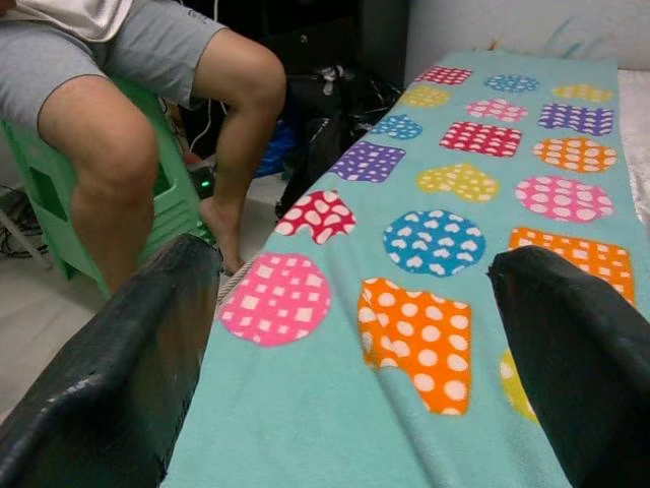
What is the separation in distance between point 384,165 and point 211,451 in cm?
51.7

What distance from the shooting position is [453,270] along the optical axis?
491mm

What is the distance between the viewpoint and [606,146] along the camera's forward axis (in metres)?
0.73

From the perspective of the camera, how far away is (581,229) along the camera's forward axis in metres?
0.54

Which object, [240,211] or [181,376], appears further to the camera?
[240,211]

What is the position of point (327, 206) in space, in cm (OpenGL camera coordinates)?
(0.0, 5.0, -60.6)

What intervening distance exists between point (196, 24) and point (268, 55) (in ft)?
0.50

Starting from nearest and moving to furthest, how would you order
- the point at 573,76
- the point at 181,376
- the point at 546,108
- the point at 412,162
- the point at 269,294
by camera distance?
the point at 181,376 < the point at 269,294 < the point at 412,162 < the point at 546,108 < the point at 573,76

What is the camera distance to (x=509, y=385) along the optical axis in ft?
1.21

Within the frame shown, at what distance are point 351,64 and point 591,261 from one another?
2.640 ft

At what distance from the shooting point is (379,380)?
373 mm

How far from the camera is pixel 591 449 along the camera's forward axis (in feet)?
0.22

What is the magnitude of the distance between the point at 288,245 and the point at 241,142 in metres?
0.45

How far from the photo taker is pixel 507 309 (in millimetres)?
96

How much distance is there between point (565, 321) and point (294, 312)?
39.0 centimetres

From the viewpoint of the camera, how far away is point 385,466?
1.038ft

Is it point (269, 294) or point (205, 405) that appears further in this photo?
point (269, 294)

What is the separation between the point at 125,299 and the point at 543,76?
1199 millimetres

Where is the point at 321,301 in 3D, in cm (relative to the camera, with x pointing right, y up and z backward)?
(-0.7, -6.8, -45.8)

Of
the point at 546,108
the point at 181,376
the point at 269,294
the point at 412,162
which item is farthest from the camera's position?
the point at 546,108

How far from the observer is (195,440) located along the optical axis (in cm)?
34.0

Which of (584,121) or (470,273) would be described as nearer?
(470,273)

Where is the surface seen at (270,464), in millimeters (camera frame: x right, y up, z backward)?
(-45, -177, -322)
